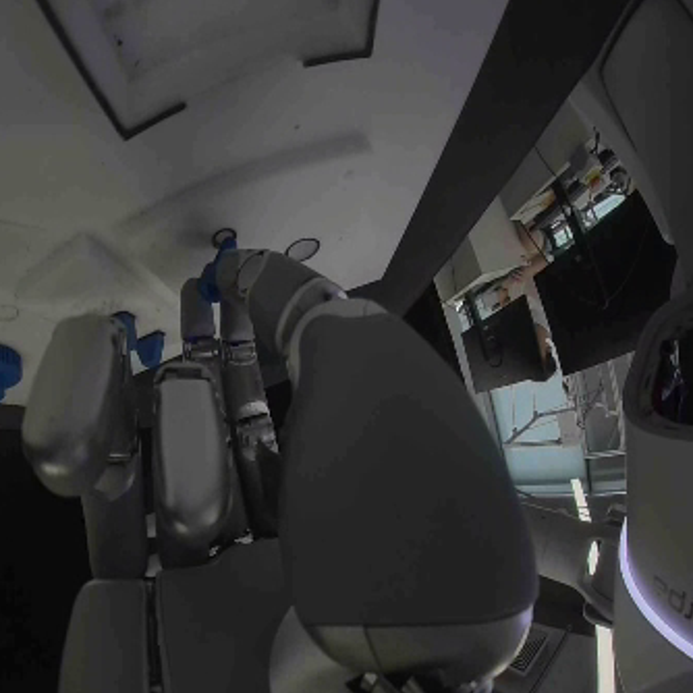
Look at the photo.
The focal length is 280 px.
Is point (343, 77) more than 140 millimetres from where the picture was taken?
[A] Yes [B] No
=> B
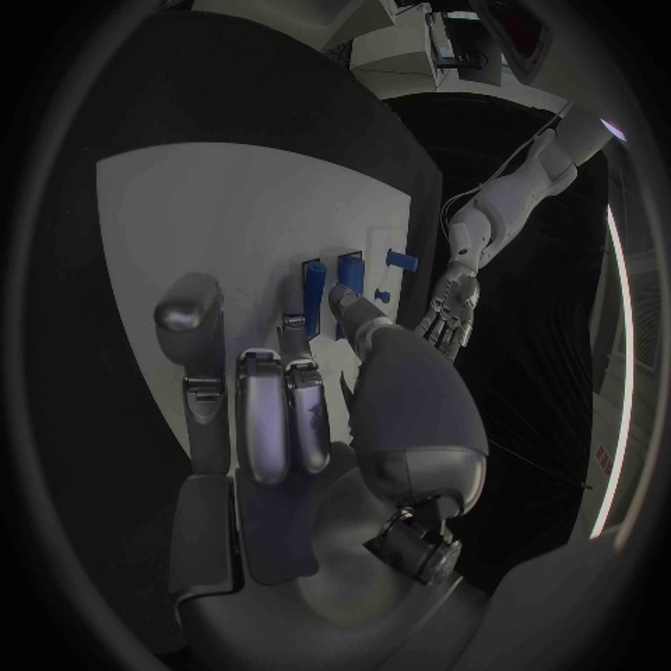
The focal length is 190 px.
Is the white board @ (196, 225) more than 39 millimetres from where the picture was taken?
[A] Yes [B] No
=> A
